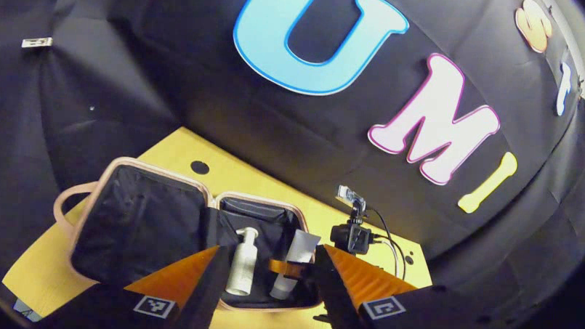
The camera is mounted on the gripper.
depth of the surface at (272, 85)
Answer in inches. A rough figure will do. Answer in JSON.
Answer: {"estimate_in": 19}
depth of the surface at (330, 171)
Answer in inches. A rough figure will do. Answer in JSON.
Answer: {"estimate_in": 26}
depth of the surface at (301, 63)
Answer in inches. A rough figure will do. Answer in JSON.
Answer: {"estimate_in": 17}
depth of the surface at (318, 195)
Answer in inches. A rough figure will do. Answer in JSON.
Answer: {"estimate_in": 29}
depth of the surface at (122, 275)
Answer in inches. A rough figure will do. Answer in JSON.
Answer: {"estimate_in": 10}
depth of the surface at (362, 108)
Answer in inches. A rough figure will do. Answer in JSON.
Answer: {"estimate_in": 20}
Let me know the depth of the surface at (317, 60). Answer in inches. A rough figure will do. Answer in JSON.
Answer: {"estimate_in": 17}
